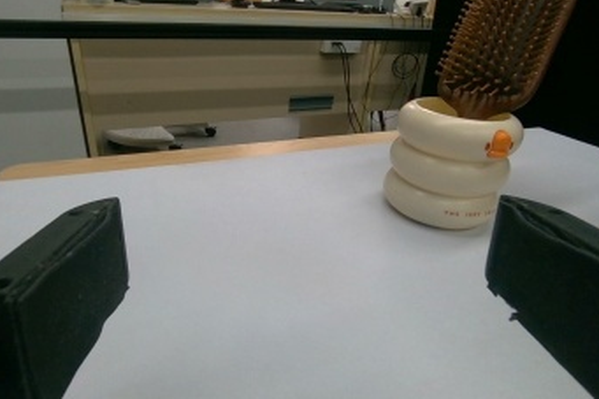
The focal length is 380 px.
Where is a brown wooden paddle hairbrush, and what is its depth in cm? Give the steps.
Location: (515, 16)
Edge pixels: (456, 23), (547, 62)
Apparent size = sqrt((547 - 456)**2 + (62 - 23)**2) = 99 px
Real size ~ 8.4 cm
Distance = focal length * real size / apparent size = 380 * 8.4 / 99 = 32.2 cm
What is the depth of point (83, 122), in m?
1.318
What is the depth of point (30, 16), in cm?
111.2
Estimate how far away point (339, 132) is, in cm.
176.7
